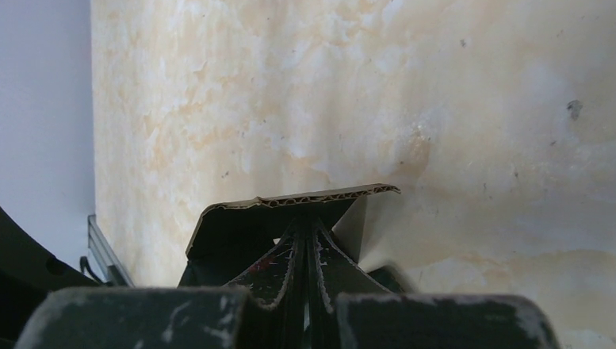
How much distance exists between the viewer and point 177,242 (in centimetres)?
35.8

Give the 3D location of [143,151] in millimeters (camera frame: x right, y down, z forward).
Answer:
(-201, -29, 424)

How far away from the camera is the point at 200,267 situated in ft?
0.442

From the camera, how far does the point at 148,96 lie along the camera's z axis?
1.315 feet

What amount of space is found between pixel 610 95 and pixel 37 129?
0.797 m

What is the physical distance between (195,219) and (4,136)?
52.8 cm

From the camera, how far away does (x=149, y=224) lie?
428mm

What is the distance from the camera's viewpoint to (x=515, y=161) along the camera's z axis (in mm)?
115

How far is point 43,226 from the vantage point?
0.686 metres

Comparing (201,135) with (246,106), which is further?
(201,135)

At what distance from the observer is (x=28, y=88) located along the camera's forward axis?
61.2 cm

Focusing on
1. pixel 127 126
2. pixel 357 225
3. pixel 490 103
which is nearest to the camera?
pixel 490 103

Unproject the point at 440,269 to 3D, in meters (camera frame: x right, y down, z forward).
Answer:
(0.054, 0.039, 0.138)

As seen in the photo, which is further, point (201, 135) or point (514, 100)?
point (201, 135)

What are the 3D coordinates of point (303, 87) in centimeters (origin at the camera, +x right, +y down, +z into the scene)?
(-0.3, -4.9, 19.5)

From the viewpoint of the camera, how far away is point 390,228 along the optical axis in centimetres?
15.6

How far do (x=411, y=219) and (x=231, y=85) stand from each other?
0.560ft

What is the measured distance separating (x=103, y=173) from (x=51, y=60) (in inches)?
8.88

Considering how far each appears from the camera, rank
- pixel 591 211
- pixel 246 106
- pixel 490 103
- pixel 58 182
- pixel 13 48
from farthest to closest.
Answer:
pixel 58 182 → pixel 13 48 → pixel 246 106 → pixel 490 103 → pixel 591 211

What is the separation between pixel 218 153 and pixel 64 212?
60.6 cm

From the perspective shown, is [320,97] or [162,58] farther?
[162,58]

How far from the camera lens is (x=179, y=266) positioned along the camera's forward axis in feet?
1.181

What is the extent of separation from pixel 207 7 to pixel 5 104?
545 millimetres
